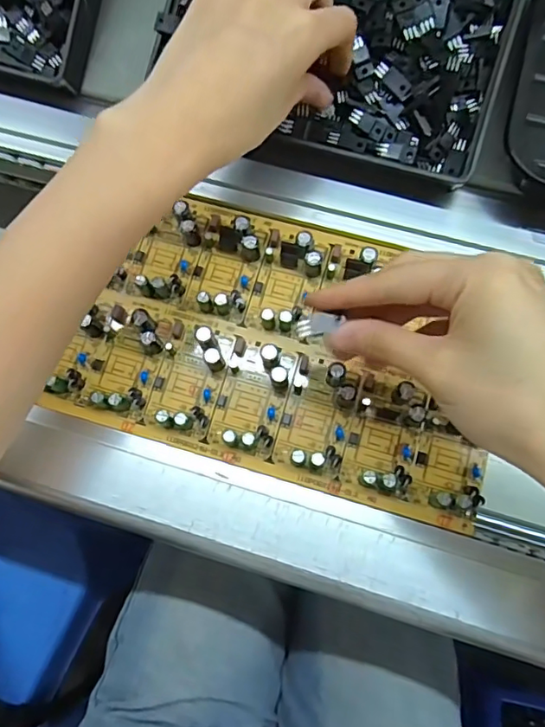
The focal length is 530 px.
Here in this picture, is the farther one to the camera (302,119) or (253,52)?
(302,119)

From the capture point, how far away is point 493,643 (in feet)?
0.864

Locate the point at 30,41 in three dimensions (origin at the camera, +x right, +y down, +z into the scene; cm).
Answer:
(-15.0, -20.0, 33.3)

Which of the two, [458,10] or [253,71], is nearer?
[253,71]

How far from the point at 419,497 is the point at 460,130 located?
0.207 m

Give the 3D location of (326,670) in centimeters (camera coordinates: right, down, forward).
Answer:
(4.4, 24.9, 43.4)

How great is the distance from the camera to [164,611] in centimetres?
42.9

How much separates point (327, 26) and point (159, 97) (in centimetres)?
8.3

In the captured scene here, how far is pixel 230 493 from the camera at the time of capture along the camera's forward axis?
11.08 inches

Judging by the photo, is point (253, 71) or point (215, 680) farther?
point (215, 680)

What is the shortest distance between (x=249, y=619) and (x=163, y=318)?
0.268 meters

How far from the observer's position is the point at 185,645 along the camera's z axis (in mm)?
420

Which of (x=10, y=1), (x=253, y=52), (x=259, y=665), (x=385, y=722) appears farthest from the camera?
(x=259, y=665)

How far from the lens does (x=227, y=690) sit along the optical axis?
16.89 inches

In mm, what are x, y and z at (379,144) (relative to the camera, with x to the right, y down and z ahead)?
(61, -125, 306)

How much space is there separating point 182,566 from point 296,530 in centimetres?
20.0

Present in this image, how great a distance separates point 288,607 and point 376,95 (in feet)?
1.387

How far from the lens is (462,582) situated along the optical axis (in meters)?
0.295

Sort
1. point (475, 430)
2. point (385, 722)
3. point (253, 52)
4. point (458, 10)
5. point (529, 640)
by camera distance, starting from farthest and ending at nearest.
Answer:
point (385, 722), point (458, 10), point (529, 640), point (253, 52), point (475, 430)

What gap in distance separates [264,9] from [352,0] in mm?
88

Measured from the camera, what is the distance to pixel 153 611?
43.6 centimetres

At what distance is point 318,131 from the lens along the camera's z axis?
306mm

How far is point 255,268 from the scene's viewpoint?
12.79 inches
